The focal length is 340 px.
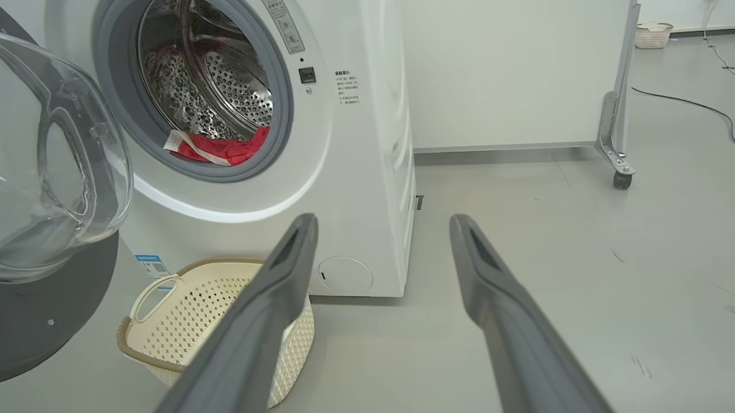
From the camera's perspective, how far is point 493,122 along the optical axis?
100.9 cm

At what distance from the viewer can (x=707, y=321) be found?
1.748 feet

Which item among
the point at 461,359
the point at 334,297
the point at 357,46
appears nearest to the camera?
the point at 357,46

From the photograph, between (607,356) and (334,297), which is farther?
(334,297)

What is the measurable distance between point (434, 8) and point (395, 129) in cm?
45.2

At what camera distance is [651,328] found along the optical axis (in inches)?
21.31

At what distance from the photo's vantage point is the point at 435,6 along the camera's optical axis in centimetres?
87.5

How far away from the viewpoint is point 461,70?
0.947 meters

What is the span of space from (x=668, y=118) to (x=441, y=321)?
1.273 meters

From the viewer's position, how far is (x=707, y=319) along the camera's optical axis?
53.7 centimetres

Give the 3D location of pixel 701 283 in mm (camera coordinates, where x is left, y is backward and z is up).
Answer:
(-627, -599, -144)

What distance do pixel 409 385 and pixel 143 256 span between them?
0.605 metres

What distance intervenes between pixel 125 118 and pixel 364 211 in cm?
42.7

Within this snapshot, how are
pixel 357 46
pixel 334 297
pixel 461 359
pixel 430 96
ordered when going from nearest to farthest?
pixel 357 46, pixel 461 359, pixel 334 297, pixel 430 96

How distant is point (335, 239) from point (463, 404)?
0.330 metres

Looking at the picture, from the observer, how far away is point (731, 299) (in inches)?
22.02

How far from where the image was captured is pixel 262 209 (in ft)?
1.993

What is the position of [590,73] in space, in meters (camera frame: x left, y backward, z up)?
(-0.594, -0.894, 0.354)

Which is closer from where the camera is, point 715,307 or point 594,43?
point 715,307

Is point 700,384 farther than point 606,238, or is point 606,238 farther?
point 606,238

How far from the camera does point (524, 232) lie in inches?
31.85

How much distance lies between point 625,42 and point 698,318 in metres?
0.687

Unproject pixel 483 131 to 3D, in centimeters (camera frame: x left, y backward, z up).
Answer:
(-35.1, -102.7, 22.8)
